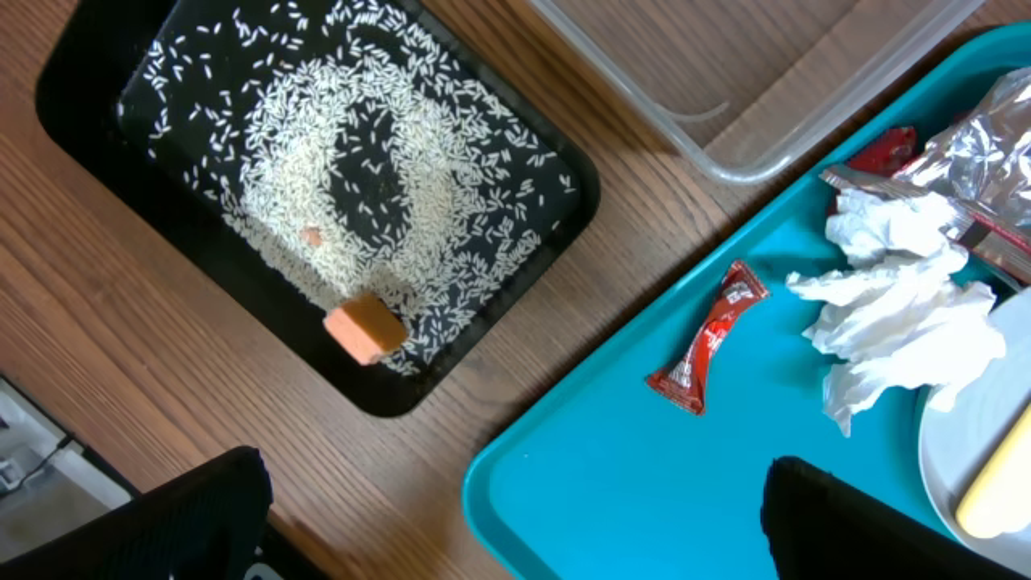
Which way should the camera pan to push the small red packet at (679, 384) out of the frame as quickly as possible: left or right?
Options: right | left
left
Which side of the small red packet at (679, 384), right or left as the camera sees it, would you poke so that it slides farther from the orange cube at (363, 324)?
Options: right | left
left
